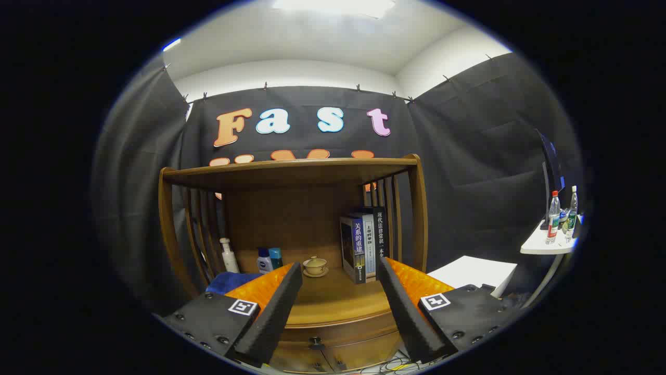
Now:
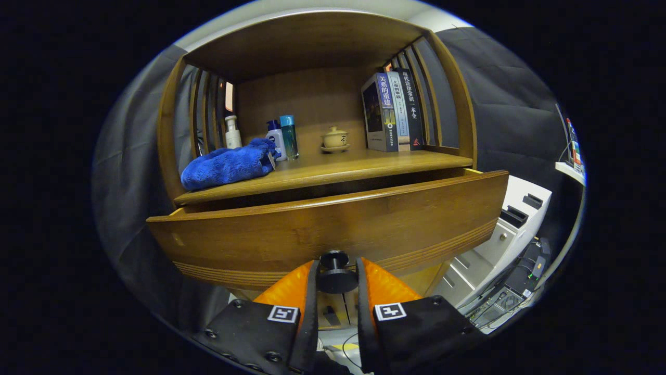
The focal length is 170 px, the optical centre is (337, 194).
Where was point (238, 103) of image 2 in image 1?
[228, 216]
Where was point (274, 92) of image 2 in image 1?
[262, 212]
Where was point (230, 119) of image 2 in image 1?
[224, 242]
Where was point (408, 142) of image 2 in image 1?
[374, 276]
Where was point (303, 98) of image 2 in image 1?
[288, 221]
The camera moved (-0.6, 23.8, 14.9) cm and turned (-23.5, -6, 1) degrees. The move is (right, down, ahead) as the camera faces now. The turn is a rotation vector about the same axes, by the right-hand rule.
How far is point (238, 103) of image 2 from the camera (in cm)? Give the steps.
Same point in image 1: (228, 216)
Lens distortion: too large to triangulate
Depth ≈ 45.9 cm
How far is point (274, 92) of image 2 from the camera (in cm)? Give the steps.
Same point in image 1: (262, 212)
Lens distortion: too large to triangulate
Depth ≈ 46.8 cm
